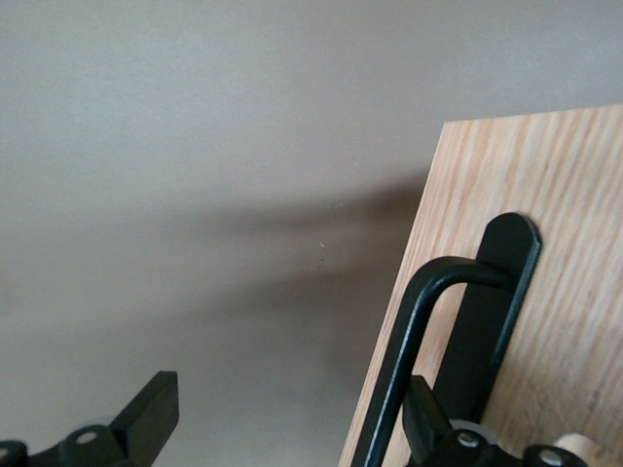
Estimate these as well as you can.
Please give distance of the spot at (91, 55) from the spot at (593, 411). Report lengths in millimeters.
approximately 393 mm
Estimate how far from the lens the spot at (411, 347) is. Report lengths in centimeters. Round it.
approximately 13 cm
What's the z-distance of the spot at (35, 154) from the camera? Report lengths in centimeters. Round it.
approximately 32 cm
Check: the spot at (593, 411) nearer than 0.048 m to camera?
no
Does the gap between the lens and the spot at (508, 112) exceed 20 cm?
yes
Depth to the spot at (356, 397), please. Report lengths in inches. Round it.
approximately 17 in
